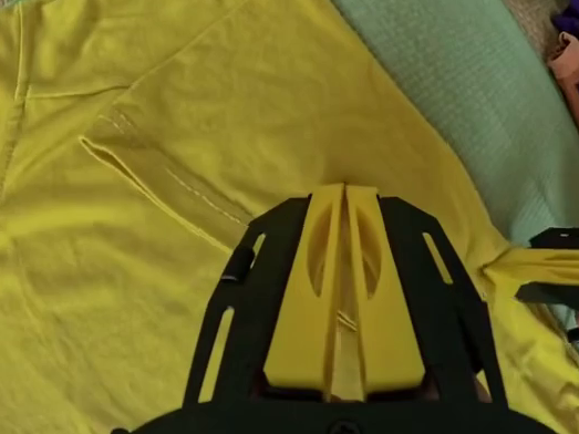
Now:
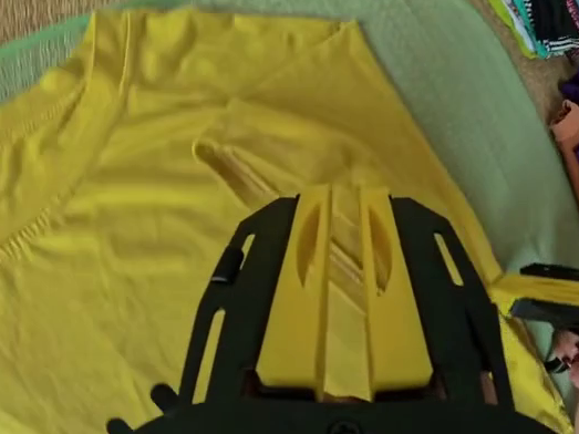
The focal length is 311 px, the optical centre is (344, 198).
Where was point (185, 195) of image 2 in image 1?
[98, 208]
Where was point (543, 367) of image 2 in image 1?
[564, 338]
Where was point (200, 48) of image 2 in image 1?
[105, 25]
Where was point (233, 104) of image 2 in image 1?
[145, 84]
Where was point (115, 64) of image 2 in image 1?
[10, 68]
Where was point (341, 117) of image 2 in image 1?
[287, 76]
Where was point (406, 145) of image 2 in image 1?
[377, 99]
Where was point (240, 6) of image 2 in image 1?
out of view
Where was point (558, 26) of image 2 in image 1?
out of view
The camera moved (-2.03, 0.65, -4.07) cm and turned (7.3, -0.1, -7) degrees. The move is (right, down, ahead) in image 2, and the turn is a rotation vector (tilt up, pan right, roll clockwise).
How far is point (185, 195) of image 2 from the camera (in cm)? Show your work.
Same point in image 1: (98, 208)
Lens distortion: too large to triangulate
Depth ≈ 14.2 cm
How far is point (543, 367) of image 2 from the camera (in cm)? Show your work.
Same point in image 1: (564, 338)
Lens distortion: too large to triangulate
Depth ≈ 24.4 cm
